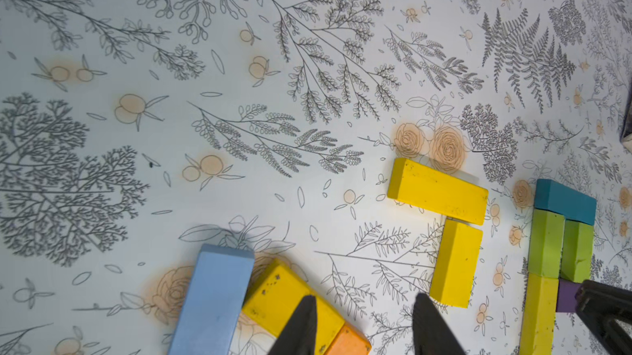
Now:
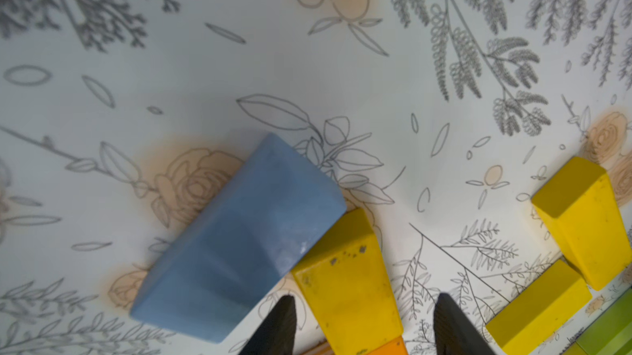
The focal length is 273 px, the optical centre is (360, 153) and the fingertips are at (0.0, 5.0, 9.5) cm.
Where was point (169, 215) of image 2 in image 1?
[166, 316]
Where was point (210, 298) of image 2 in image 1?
[201, 349]
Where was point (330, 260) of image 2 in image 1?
[261, 292]
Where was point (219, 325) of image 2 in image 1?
out of view
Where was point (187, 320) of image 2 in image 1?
out of view
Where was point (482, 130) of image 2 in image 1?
[322, 179]
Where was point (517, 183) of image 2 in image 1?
[369, 192]
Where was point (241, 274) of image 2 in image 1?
[213, 330]
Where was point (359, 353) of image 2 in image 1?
[321, 350]
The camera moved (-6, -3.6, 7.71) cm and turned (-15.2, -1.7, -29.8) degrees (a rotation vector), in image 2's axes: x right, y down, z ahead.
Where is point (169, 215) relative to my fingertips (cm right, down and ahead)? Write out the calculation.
Match in image 1: (166, 316)
Lens distortion: small, but non-square pixels can throw off triangulation
Depth by eye ≈ 8.2 cm
Right of the camera ≈ -5.7 cm
Down from the camera ≈ 1.7 cm
Offset = (right, down, depth) − fingertips = (-5.7, 1.7, 8.2) − (0.0, 5.0, 9.5) = (-5.7, -3.3, -1.3) cm
Would closing now pinch that exact spot? no
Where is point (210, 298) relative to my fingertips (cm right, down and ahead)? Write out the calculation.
Match in image 1: (201, 349)
Lens distortion: small
Corrected for the turn = (201, 349) rotated by (15.2, 1.7, 29.8) degrees = (176, 169)
Shift in y = 169 − 298 = -129 px
Pixels from centre = 169 − 153 = 16 px
Depth = (focal length × move down − pixels from centre × move ahead) / shift = (273 × (-3.6) − 16 × 7.71) / (-129) = (-982.8 − 123.36) / (-129) = -1106.16 / (-129) = 8.6 cm
Right of the camera ≈ -4.7 cm
Down from the camera ≈ 4.3 cm
Offset = (right, down, depth) − fingertips = (-4.7, 4.3, 8.6) − (0.0, 5.0, 9.5) = (-4.7, -0.7, -0.9) cm
Would closing now pinch that exact spot? maybe
